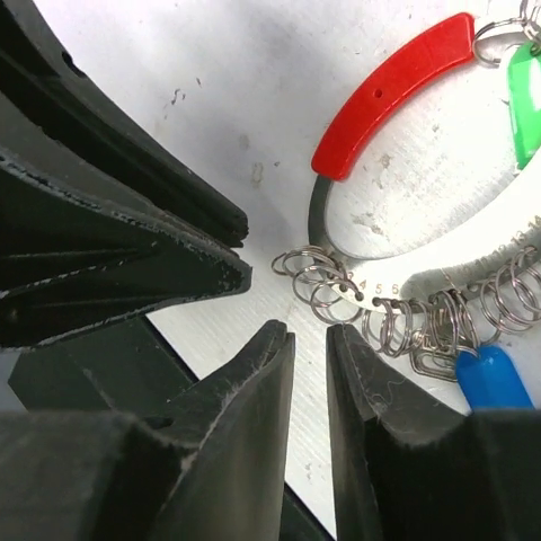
1. what sideways move puts the gripper in line with the blue key at column 488, row 378?
6.6 cm right
